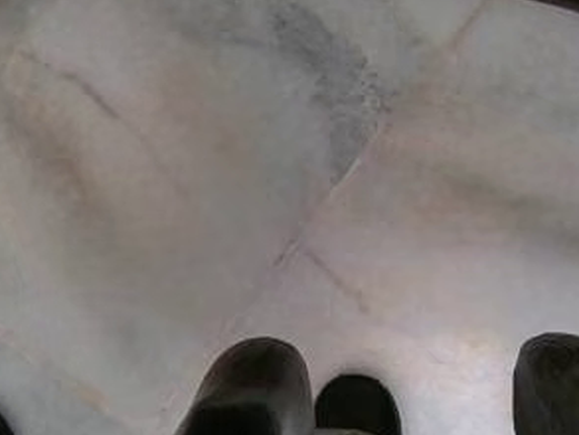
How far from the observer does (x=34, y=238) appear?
670 mm

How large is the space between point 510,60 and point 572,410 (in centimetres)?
62.2

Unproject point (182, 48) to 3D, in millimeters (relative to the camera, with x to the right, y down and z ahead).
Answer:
(-87, -138, 687)

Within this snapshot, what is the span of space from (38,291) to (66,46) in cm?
20.7

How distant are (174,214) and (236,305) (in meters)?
0.090

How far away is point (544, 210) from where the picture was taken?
0.640m

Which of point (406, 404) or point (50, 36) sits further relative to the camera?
point (50, 36)

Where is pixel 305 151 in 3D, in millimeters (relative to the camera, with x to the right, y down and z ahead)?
(14, -52, 662)

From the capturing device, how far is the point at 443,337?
0.626 metres

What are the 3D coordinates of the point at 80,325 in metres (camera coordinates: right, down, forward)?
(-0.169, 0.089, 0.652)

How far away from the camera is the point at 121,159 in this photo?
26.61 inches

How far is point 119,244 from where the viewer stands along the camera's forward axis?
66.2 cm

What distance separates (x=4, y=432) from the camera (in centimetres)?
63.5

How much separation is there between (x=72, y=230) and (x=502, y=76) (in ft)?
1.228

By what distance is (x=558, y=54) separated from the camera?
0.661 m

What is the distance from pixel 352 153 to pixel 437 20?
0.427 ft

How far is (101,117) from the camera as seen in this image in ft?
2.244

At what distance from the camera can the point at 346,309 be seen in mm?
635

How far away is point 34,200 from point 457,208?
1.139ft
